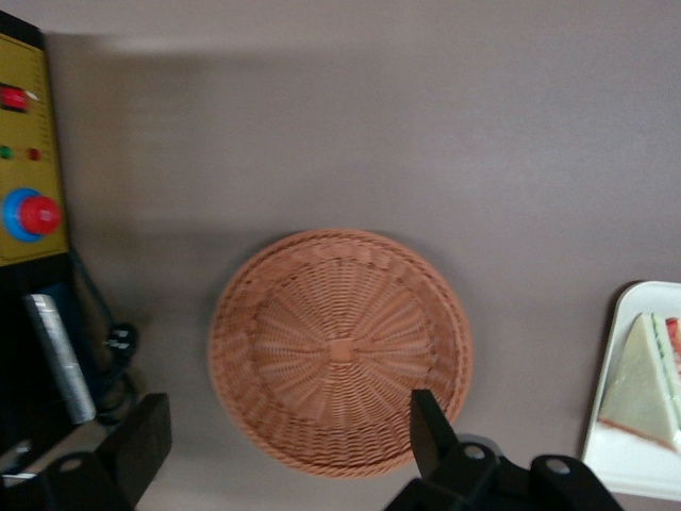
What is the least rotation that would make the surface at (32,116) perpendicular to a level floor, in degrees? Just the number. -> 3
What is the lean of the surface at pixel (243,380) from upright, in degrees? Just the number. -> 31
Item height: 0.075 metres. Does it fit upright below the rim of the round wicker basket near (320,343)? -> no
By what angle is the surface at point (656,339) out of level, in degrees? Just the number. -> 21
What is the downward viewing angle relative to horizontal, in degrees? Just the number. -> 79
